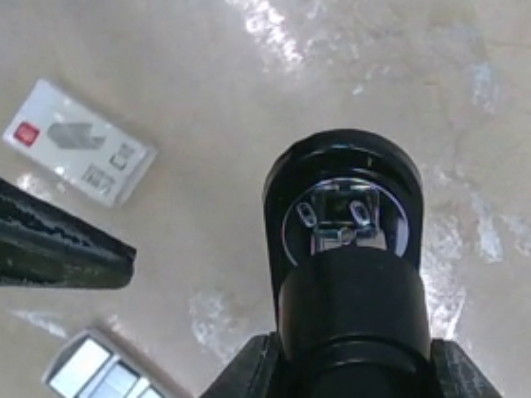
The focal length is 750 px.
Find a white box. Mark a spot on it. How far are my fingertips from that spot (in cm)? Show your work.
Where the fingertips would meet: at (360, 355), depth ≈ 14.9 cm
White box: at (55, 129), depth ≈ 31.2 cm
Forward = object depth - fingertip depth = 31.2 - 14.9 = 16.3 cm
Right of the fingertips ≈ -12.9 cm
Down from the fingertips ≈ -7.5 cm
Total distance = √(forward² + right² + down²) = √(16.3² + (-12.9)² + (-7.5)²) = 22.1 cm
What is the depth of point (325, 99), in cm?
33.9
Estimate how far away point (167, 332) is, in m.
0.335
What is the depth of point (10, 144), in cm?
31.1
